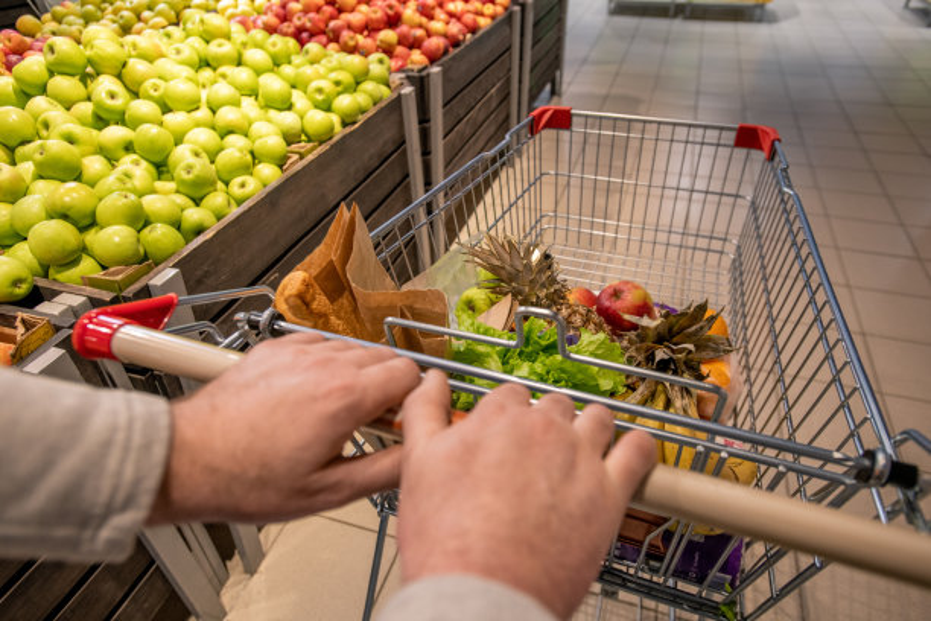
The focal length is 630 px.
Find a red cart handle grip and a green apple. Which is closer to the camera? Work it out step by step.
Red cart handle grip: pixel (116, 318), depth: about 56.6 cm
Green apple: pixel (55, 242), depth: about 89.6 cm
Comparison: 56.6 < 89.6
Closer: red cart handle grip
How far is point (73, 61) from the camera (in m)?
1.130
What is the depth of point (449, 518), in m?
0.406
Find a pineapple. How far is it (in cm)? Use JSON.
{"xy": [531, 280], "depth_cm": 97.2}
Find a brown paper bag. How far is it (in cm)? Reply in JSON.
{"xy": [356, 291], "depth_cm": 67.6}
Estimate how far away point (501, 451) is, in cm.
42.9
